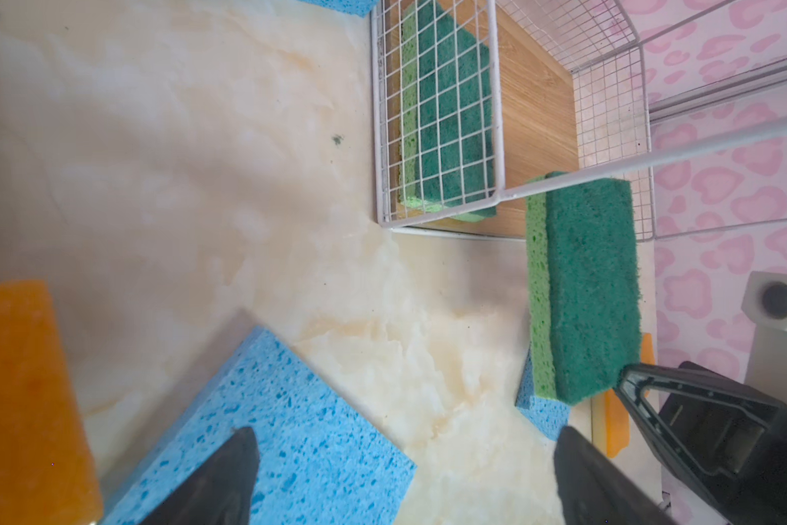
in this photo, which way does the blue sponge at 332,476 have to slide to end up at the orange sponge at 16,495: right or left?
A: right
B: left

B

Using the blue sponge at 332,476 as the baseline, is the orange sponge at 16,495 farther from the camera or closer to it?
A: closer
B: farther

A

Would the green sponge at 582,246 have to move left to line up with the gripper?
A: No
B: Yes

B

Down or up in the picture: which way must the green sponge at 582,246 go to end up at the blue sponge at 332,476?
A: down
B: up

A

